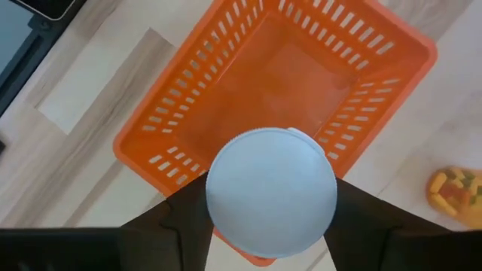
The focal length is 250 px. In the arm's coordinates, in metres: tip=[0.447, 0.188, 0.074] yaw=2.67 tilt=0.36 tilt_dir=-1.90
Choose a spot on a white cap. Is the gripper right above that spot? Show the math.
White cap: pixel (272, 184)
Going straight down, the gripper lands at: (264, 178)
Offset right in the image ≈ 0.000 m
Offset up in the image ≈ 0.004 m
Image right, in the arm's axes = (cos(yaw), sin(yaw)) = (cos(2.67), sin(2.67)) = (-0.891, 0.454)
Image up, in the arm's axes = (-sin(yaw), cos(yaw)) = (-0.454, -0.891)
Move = offset right × image right + offset up × image up = 0.000 × (-0.891, 0.454) + 0.004 × (-0.454, -0.891) = (-0.002, -0.004) m
Target = tip + move = (0.447, 0.188) + (-0.002, -0.004) = (0.445, 0.184) m
Distance to move = √((-0.002)² + (-0.004)²) = 0.004 m
Lined up (within 0.02 m)? 0.004 < 0.02, so yes
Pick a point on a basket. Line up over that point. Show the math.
Basket: pixel (312, 66)
Going straight down, the gripper lands at: (264, 178)
Offset right in the image ≈ 0.039 m
Offset up in the image ≈ 0.071 m
Image right, in the arm's axes = (cos(yaw), sin(yaw)) = (cos(2.67), sin(2.67)) = (-0.891, 0.454)
Image up, in the arm's axes = (-sin(yaw), cos(yaw)) = (-0.454, -0.891)
Move = offset right × image right + offset up × image up = 0.039 × (-0.891, 0.454) + 0.071 × (-0.454, -0.891) = (-0.067, -0.046) m
Target = tip + move = (0.447, 0.188) + (-0.067, -0.046) = (0.380, 0.142) m
Distance to move = √((-0.067)² + (-0.046)²) = 0.081 m
Lined up before moving (within 0.02 m)? 0.081 ≥ 0.02, so no
